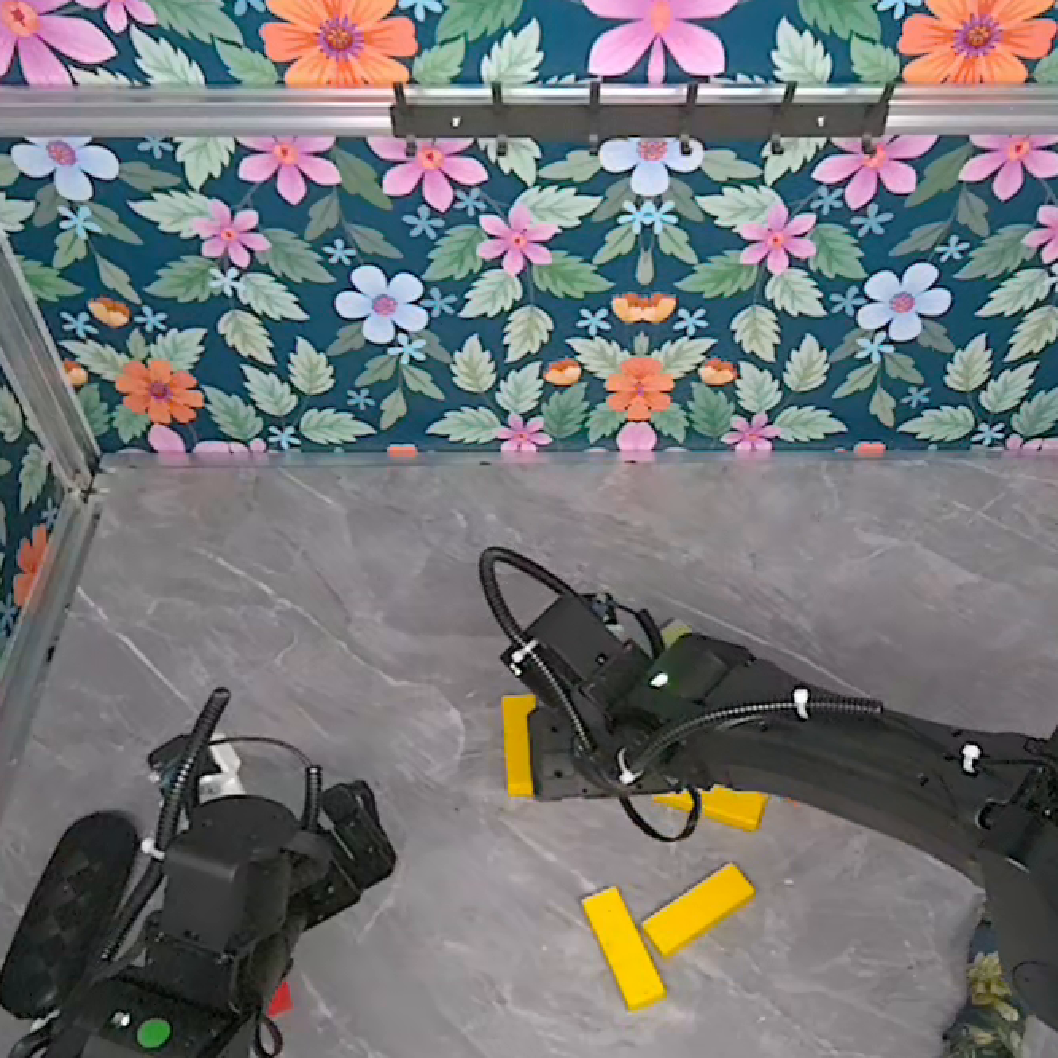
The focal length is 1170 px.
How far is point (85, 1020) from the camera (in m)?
0.570
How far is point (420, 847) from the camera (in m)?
0.956
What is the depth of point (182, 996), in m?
0.611
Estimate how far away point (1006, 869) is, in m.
0.500
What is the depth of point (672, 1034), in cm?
86.1
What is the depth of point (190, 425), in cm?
123.5
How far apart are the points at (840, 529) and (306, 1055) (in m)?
0.688
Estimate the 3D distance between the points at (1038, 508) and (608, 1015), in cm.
67.6
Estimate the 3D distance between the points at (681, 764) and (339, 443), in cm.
71.2
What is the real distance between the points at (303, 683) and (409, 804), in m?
0.160
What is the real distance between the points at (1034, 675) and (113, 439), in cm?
96.7
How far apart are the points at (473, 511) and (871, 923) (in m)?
0.549
